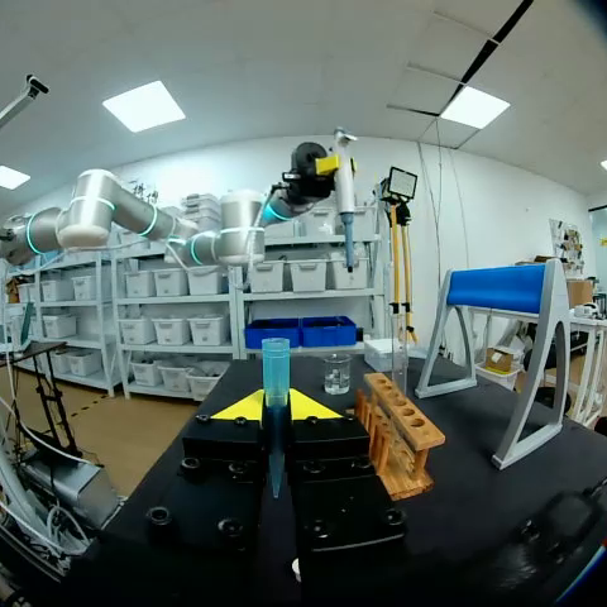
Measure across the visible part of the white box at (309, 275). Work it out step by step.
Real span ~ 25.1 cm
Endpoints: (291, 275), (325, 275)
Span in the image = 325 - 291 = 34 px
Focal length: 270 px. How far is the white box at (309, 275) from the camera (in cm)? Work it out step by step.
Distance from the camera = focal length * real span / span in the image = 270 * 25.1 / 34 = 199.3 cm
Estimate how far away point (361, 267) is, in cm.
193.5
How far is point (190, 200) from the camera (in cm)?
204.9
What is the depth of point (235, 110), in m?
2.023
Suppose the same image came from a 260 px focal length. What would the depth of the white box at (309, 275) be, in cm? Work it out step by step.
Distance from the camera = focal length * real span / span in the image = 260 * 25.1 / 34 = 191.9 cm
